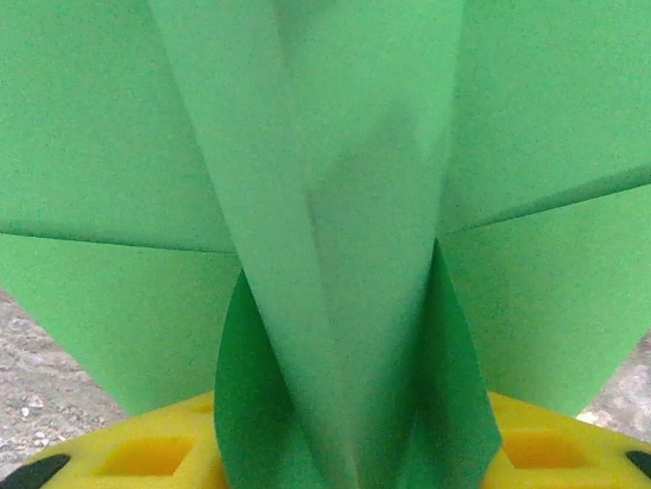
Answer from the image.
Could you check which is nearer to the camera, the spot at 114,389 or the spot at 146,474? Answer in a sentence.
The closer one is the spot at 146,474.
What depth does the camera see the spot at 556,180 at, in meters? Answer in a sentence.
It's roughly 0.076 m from the lens.
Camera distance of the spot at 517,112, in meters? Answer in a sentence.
The camera is 0.072 m from the spot at 517,112.
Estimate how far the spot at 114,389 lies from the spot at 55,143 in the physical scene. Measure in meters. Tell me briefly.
0.050 m
